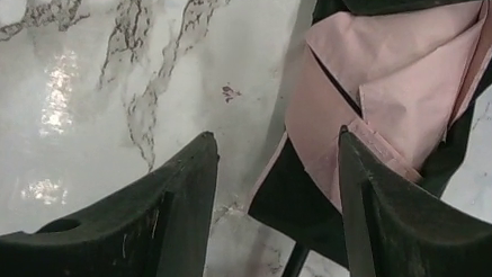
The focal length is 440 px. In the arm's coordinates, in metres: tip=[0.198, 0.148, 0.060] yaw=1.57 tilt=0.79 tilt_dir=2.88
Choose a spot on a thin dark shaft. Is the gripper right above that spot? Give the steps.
Thin dark shaft: at (294, 267)
Where the gripper would land: (254, 116)
Error right in the picture ≈ 0.009 m
Error up in the picture ≈ -0.054 m
Picture right, in the arm's axes = (cos(yaw), sin(yaw)) = (cos(1.57), sin(1.57)) = (0.001, 1.000)
Picture up, in the arm's axes = (-sin(yaw), cos(yaw)) = (-1.000, 0.001)
Move = error right × picture right + error up × picture up = 0.009 × (0.001, 1.000) + (-0.054) × (-1.000, 0.001) = (0.054, 0.009) m
Goal = tip + move = (0.198, 0.148) + (0.054, 0.009) = (0.252, 0.157) m
Distance to move = √(0.054² + 0.009²) = 0.055 m
Lined up (within 0.02 m)? 0.055 ≥ 0.02, so no
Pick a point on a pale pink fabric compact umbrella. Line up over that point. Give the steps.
Pale pink fabric compact umbrella: at (394, 77)
Where the gripper would land: (254, 116)
Error right in the picture ≈ 0.039 m
Error up in the picture ≈ 0.022 m
Picture right, in the arm's axes = (cos(yaw), sin(yaw)) = (cos(1.57), sin(1.57)) = (0.001, 1.000)
Picture up, in the arm's axes = (-sin(yaw), cos(yaw)) = (-1.000, 0.001)
Move = error right × picture right + error up × picture up = 0.039 × (0.001, 1.000) + 0.022 × (-1.000, 0.001) = (-0.022, 0.039) m
Goal = tip + move = (0.198, 0.148) + (-0.022, 0.039) = (0.176, 0.187) m
Distance to move = √((-0.022)² + 0.039²) = 0.045 m
Lined up already (within 0.02 m)? 0.045 ≥ 0.02, so no
